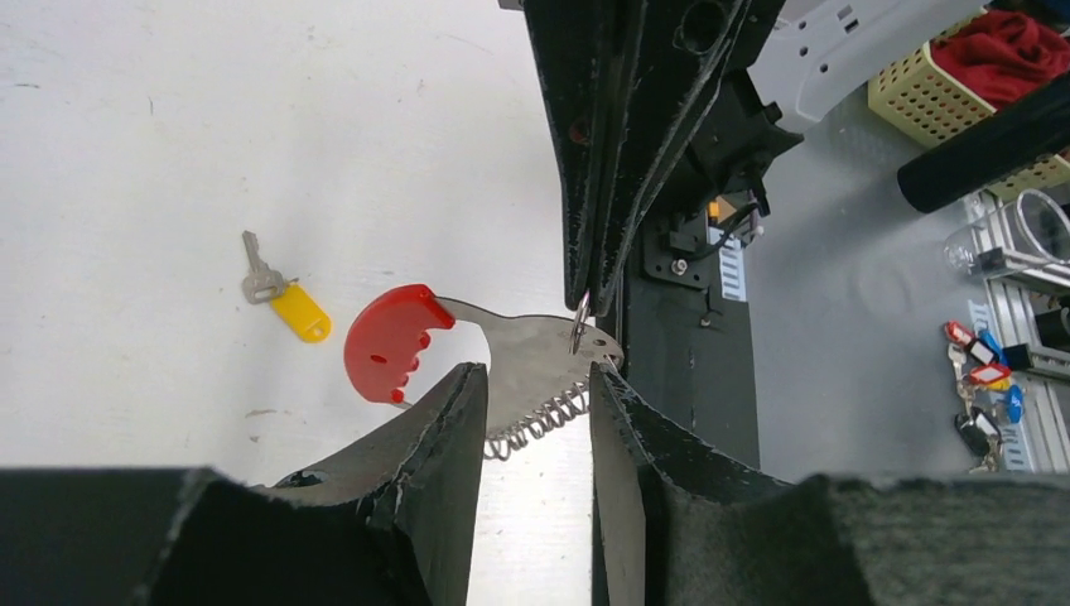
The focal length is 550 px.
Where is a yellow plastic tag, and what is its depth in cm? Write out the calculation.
Pixel: (295, 306)
Edges: (283, 294), (324, 338)
Apparent size = √((324 − 283)² + (338 − 294)²) = 60 px
Actual size ≈ 4.1 cm
Distance from the camera = focal length × actual size ÷ apparent size = 550 × 4.1 ÷ 60 = 37.6 cm
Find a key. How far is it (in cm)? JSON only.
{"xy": [265, 284], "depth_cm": 36.7}
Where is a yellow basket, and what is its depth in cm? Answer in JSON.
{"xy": [919, 97], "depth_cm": 65.1}
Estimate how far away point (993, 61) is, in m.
0.678
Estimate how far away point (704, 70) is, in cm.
11.1
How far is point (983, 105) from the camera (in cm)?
63.7
